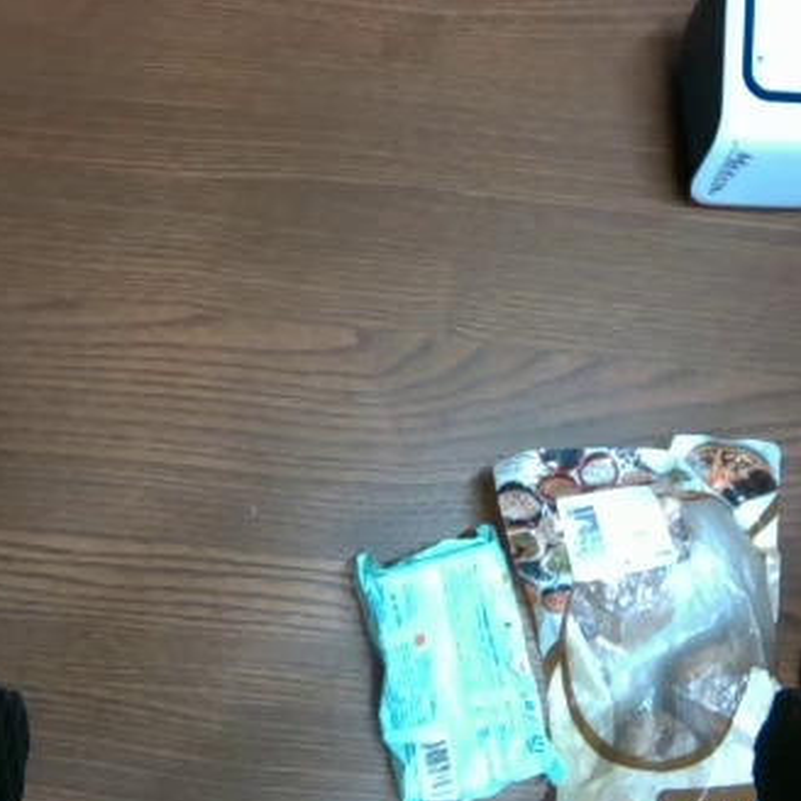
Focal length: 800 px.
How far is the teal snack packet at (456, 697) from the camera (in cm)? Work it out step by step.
True size ≈ 11.3 cm
Opposite edges: (420, 552), (482, 796)
Size in the image = √((482 - 420)² + (796 - 552)²) = 252 px
Distance = focal length × true size / size in the image = 800 × 11.3 / 252 = 35.9 cm
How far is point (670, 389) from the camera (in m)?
0.432
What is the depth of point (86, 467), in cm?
39.7
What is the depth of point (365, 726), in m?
0.377
